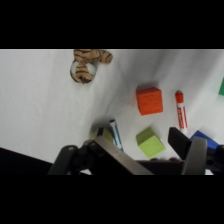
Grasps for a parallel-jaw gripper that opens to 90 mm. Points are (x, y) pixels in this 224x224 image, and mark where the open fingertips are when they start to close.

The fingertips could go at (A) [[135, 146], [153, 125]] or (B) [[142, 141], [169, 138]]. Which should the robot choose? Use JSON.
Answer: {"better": "A", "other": "finger_hits_object"}

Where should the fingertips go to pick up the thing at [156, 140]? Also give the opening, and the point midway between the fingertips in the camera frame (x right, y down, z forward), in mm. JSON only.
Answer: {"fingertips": [[138, 148], [160, 134]], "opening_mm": 80, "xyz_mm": [112, 85, 365]}

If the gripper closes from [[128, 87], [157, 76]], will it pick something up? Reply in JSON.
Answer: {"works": false, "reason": "misses"}

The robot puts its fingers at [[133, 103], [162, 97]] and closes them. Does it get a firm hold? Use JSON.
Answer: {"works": true}

